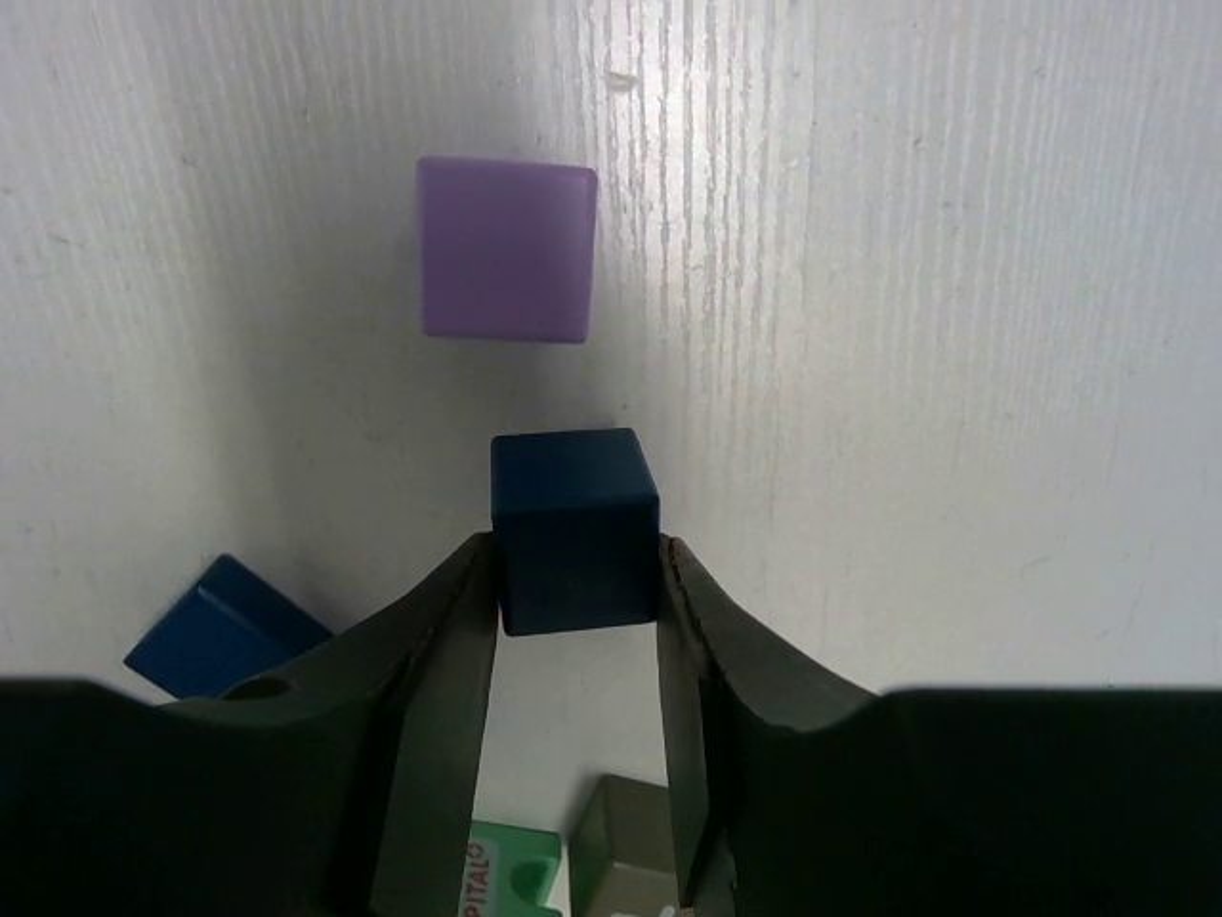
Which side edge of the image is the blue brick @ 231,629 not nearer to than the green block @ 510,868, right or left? right
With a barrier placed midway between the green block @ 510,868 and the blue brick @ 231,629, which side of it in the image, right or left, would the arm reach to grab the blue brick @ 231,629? left
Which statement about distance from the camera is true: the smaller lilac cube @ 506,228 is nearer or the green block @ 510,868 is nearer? the smaller lilac cube is nearer
